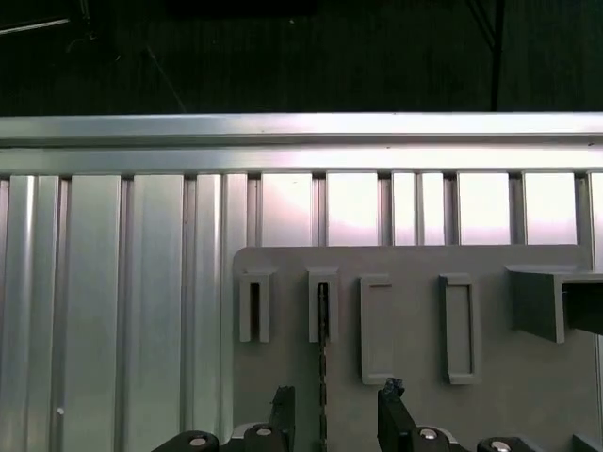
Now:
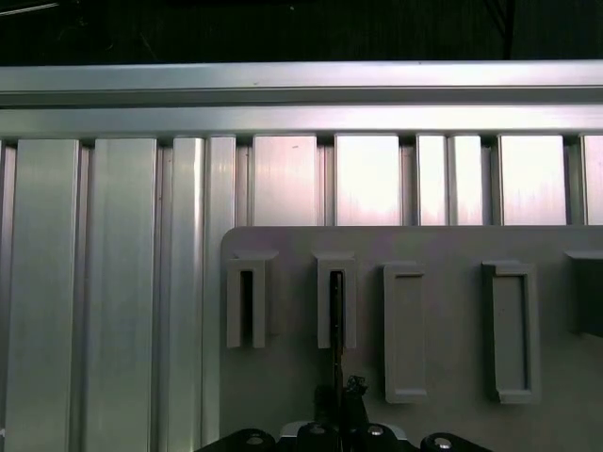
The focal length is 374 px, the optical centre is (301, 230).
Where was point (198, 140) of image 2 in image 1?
[216, 176]
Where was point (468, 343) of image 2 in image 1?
[430, 338]
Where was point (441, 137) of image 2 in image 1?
[412, 174]
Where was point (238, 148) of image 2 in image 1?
[249, 181]
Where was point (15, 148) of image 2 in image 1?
[68, 181]
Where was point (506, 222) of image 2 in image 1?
[462, 242]
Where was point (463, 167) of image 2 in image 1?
[428, 198]
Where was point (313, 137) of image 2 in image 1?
[309, 174]
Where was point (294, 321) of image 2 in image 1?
[293, 321]
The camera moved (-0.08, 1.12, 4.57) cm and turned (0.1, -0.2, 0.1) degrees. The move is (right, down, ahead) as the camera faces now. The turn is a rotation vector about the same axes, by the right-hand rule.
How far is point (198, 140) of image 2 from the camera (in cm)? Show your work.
In image 1: (216, 176)
Lens distortion: small
Without the rotation = (216, 176) rotated by (-0.1, 0.2, -0.1) degrees = (217, 177)
Parallax in y = 177 - 140 = 37 px
Pixels from centre = 177 - 230 = -53 px
Depth = (focal length * move down - pixels from centre * move ahead) / parallax = (374 * 1.12 - (-53) * 4.57) / 37 = (418.88 - (-242.21)) / 37 = 661.09 / 37 = 17.9 cm
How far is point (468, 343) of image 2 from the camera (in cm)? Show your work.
In image 1: (430, 338)
Lens distortion: small
Without the rotation = (430, 338) rotated by (-0.1, 0.2, -0.1) degrees = (432, 339)
Parallax in x = 432 - 468 = -36 px
Pixels from centre = 432 - 301 = 131 px
Depth = (focal length * move right - pixels from centre * move ahead) / parallax = (374 * (-0.08) - 131 * 4.57) / (-36) = (-29.92 - 598.67) / (-36) = -628.59 / (-36) = 17.5 cm
